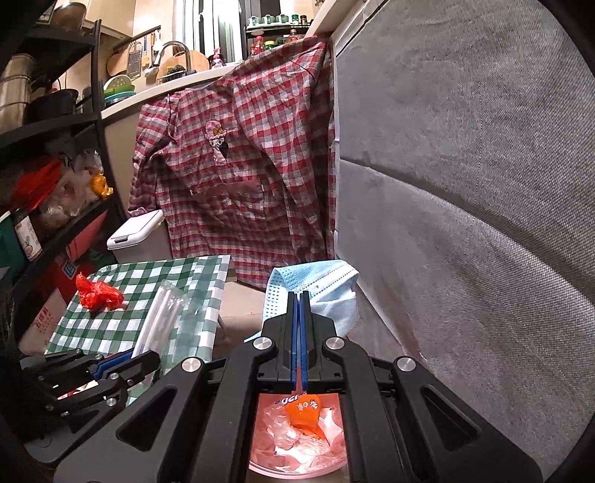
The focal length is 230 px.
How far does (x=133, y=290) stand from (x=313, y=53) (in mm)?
655

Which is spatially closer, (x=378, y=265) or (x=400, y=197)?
(x=400, y=197)

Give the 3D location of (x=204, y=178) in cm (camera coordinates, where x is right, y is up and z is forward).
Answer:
(-31.8, 22.4, 71.4)

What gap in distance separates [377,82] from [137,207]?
930 mm

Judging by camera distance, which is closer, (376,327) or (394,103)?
(394,103)

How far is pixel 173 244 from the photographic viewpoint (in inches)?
32.44

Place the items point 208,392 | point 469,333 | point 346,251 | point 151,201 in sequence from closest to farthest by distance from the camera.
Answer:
point 208,392 → point 469,333 → point 346,251 → point 151,201

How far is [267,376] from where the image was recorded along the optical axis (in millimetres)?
67

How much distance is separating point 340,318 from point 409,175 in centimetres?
14.5

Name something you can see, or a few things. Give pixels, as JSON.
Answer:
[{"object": "pink basin", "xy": [299, 444]}]

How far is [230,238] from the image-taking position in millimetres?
838

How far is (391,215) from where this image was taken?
239 mm

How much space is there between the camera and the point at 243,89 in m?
0.47

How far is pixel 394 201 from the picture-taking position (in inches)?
8.98

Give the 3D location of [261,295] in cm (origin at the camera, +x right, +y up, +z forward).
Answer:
(-13.7, -19.6, 84.4)

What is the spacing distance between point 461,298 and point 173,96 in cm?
92.6

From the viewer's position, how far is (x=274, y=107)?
440 mm

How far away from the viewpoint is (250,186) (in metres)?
0.63
